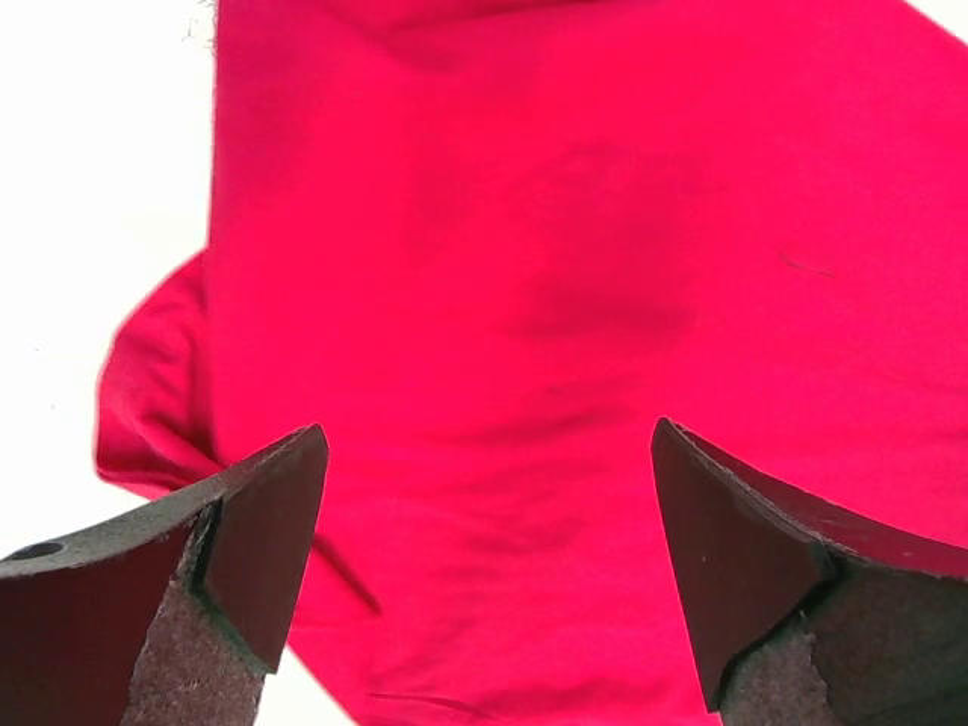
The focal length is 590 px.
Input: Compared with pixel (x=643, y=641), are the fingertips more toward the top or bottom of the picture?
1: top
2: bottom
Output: 1: top
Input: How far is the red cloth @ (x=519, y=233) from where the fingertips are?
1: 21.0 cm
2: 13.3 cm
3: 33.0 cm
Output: 2: 13.3 cm
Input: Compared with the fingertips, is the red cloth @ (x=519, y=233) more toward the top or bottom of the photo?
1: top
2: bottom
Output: 1: top
